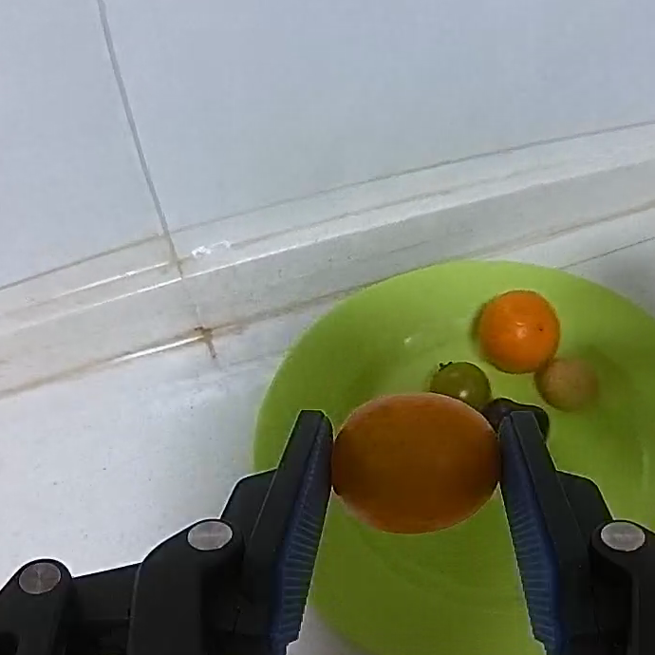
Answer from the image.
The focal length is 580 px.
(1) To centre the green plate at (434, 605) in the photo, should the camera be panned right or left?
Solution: right
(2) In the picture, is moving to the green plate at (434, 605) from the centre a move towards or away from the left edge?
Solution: away from
